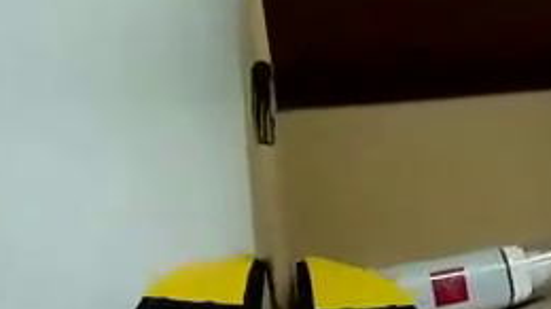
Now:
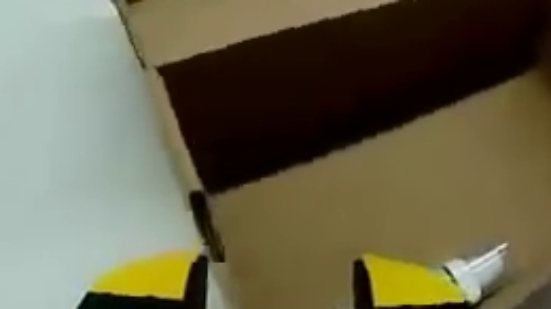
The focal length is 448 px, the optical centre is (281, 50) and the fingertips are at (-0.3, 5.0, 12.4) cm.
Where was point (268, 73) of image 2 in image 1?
out of view
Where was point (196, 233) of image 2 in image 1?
[250, 119]
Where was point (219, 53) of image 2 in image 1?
out of view
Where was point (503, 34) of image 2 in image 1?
out of view
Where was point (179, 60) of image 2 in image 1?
out of view
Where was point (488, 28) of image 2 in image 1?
out of view
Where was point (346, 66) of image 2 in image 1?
[449, 7]
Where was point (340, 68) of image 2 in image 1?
[442, 7]
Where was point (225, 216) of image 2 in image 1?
[287, 134]
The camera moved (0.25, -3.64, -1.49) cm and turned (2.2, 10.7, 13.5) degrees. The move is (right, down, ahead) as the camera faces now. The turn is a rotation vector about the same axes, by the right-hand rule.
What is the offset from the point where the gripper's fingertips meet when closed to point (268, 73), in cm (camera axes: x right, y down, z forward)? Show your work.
Match in image 1: out of view, so can't triangulate
Depth by eye ≈ 21.8 cm
Right of the camera = (x − centre x) × depth / focal length = (268 − 281) × 21.8 / 448 = -0.6 cm
Down from the camera = (y − centre y) × depth / focal length = (73 − 50) × 21.8 / 448 = 1.1 cm
From the fingertips = (right, down, depth) − fingertips = (-0.6, 1.1, 21.8) − (-0.3, 5.0, 12.4) = (-0.3, -3.9, 9.4) cm
Would the fingertips close on that exact spot? no
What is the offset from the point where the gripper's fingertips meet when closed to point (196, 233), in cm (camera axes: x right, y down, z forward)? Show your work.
Match in image 1: (250, 119)
Lens distortion: too large to triangulate
Depth by eye ≈ 22.6 cm
Right of the camera ≈ -4.6 cm
Down from the camera ≈ 10.0 cm
From the fingertips = (right, down, depth) − fingertips = (-4.6, 10.0, 22.6) − (-0.3, 5.0, 12.4) = (-4.3, 5.0, 10.2) cm
Would the fingertips close on that exact spot? no
